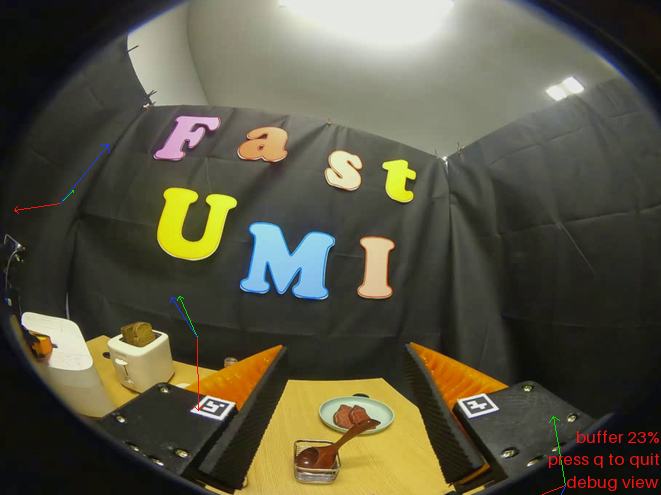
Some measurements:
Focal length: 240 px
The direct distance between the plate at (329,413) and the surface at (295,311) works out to 47.3 centimetres.
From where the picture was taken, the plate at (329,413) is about 48.5 centimetres away.
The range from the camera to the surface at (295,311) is 88.0 centimetres.
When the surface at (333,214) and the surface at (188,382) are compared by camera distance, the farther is the surface at (333,214).
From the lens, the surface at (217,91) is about 203.2 centimetres away.
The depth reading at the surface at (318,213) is 100.2 centimetres.
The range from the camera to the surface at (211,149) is 91.0 centimetres.
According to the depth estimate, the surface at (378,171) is 114.1 centimetres from the camera.
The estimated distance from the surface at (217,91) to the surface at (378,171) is 261.1 centimetres.
